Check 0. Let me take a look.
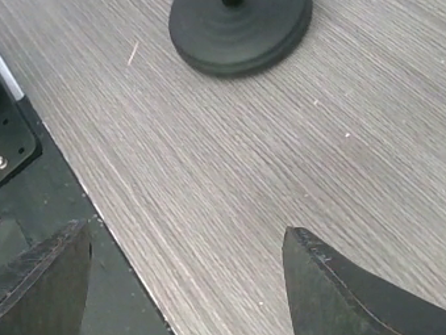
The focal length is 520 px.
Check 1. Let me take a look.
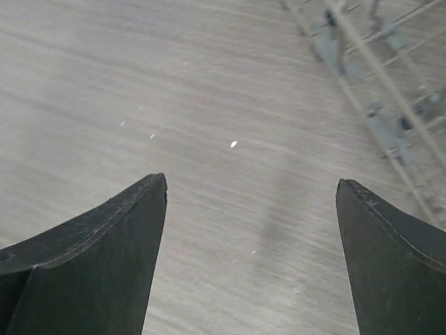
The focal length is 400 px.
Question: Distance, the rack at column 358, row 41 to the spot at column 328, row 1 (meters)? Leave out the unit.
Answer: 0.026

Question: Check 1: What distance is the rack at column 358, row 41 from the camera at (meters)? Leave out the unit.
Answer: 0.192

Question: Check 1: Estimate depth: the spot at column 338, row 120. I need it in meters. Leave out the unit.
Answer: 0.343

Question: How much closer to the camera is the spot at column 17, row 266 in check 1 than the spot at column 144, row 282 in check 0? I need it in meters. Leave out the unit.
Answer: 0.284

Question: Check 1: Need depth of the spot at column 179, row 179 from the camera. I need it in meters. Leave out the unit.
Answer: 0.373

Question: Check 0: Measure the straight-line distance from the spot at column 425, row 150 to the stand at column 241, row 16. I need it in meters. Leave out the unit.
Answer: 0.166

